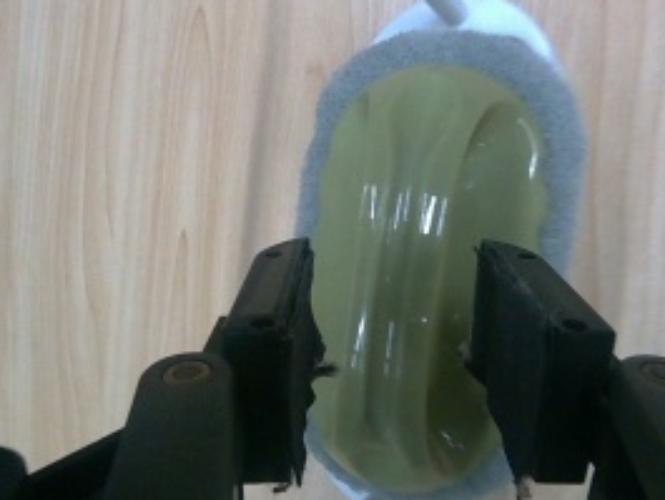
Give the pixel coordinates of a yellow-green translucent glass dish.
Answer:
(427, 182)

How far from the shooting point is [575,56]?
0.17m

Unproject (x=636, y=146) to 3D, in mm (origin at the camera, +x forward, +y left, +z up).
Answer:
(164, -92, 31)

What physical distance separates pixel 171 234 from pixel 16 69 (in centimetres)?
14.4

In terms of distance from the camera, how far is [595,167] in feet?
0.56

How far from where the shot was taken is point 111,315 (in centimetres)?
27.5

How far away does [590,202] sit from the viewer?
6.72 inches

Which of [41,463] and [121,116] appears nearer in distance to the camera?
[121,116]

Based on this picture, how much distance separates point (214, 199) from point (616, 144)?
0.16 metres

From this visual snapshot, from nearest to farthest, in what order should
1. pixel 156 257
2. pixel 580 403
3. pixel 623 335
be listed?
pixel 580 403 → pixel 623 335 → pixel 156 257

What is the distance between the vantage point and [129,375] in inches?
10.68

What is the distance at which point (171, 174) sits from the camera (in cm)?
25.2

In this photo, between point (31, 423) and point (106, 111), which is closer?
point (106, 111)

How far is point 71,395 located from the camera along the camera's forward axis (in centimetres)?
29.3

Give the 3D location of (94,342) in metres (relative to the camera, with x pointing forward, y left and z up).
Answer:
(0.282, 0.123, -0.048)

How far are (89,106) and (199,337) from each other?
13.0 cm

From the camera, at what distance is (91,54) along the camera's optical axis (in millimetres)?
275
